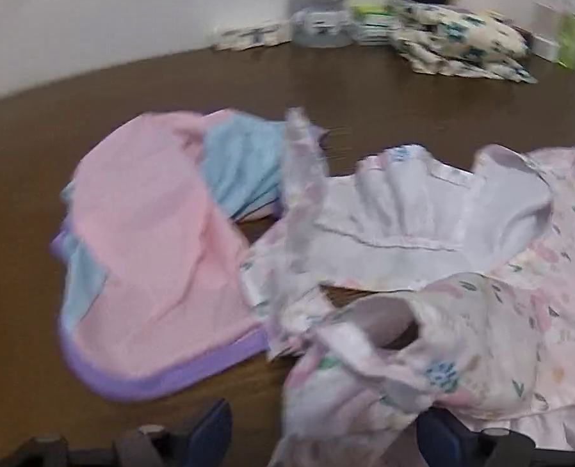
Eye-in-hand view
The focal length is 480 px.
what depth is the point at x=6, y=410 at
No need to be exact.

That's 20 centimetres.

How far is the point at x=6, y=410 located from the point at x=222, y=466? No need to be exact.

About 12 centimetres, straight-line.

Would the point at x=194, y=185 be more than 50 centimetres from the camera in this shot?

no

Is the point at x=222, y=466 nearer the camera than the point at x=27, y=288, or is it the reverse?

The point at x=222, y=466.

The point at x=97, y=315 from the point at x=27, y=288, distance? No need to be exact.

About 8 centimetres, straight-line.

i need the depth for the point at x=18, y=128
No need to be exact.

About 47 centimetres.

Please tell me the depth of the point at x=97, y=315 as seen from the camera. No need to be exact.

It's 23 centimetres away.

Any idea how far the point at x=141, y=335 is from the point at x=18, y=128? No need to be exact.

Looks like 39 centimetres.

